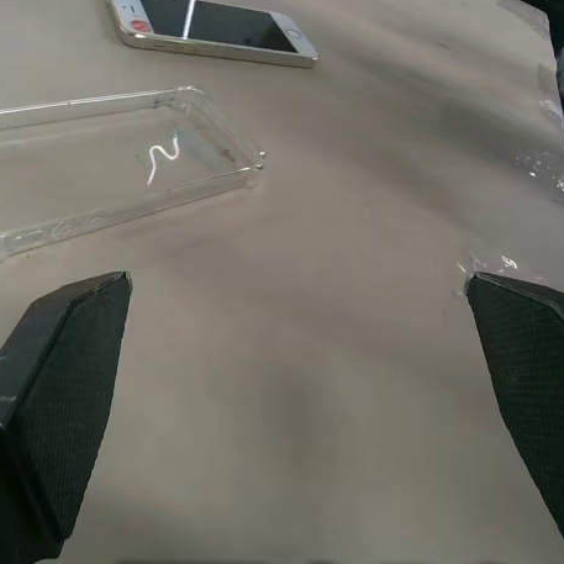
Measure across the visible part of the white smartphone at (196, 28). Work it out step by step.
Physical size ≈ 12.2 cm
Edge pixels: (113, 13), (313, 49)
Apparent size = √((313 − 113)² + (49 − 13)²) = 203 px
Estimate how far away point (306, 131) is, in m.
0.252
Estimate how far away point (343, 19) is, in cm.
37.3
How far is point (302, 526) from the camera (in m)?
0.124
